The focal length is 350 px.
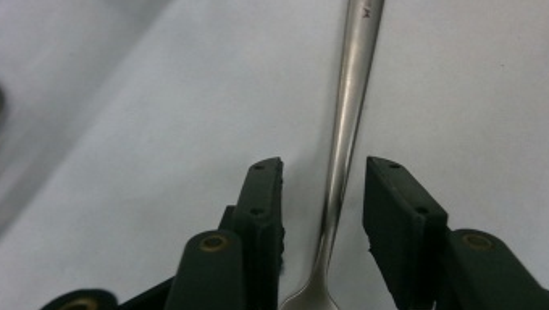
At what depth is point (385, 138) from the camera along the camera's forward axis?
0.121 metres

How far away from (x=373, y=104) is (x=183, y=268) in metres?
0.087

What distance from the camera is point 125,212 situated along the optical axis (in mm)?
121

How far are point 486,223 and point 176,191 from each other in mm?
108

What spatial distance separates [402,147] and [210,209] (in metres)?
0.070

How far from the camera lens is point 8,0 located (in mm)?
126

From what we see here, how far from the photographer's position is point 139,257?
120 millimetres

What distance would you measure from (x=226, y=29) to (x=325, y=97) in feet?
0.137

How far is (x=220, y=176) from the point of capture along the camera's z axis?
4.77 inches

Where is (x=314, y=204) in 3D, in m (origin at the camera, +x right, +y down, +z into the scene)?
(0.014, 0.017, 0.120)

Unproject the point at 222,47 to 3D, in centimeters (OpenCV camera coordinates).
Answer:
(-1.8, -3.7, 12.4)

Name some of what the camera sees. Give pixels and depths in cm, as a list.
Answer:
- fork (338, 170): 12.0 cm

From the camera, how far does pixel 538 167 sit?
118mm

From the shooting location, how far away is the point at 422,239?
6.9 cm

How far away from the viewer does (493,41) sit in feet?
0.400
